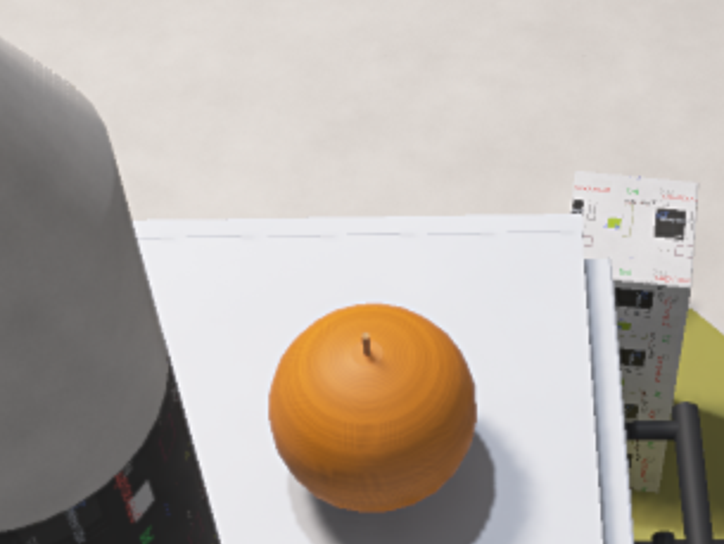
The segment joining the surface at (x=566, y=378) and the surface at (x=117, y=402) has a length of 9.7 inches.
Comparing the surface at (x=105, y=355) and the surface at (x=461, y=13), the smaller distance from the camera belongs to the surface at (x=105, y=355).
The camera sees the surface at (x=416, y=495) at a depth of 21.6 inches.
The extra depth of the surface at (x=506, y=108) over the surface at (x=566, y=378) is 21.0 inches.
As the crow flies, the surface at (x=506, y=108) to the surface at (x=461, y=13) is 3.9 inches.
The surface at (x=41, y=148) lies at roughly 13.8 inches from the camera.
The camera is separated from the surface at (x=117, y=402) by 15.7 inches.
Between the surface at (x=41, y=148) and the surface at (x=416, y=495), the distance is 9.3 inches.
